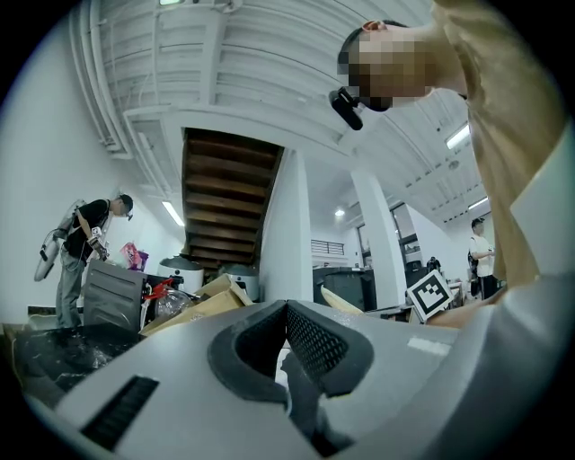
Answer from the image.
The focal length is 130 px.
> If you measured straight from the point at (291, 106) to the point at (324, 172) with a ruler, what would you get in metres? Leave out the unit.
2.85
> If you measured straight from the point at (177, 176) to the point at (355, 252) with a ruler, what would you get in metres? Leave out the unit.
8.35
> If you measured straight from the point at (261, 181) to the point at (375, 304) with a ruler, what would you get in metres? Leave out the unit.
2.19
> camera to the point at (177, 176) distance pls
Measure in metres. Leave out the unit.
1.84
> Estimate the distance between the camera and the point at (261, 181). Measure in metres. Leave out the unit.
1.89
